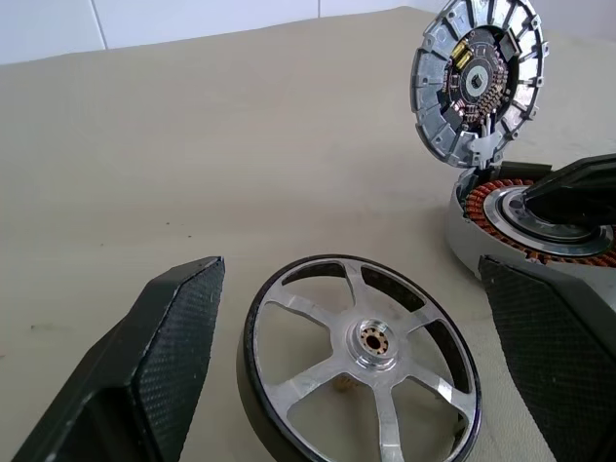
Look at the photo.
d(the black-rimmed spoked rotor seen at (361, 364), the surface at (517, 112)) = 17.7cm
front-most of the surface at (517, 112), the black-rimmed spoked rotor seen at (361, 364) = the black-rimmed spoked rotor seen at (361, 364)
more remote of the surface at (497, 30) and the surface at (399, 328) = the surface at (497, 30)
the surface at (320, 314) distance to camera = 12.7cm
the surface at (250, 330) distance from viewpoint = 11.7cm
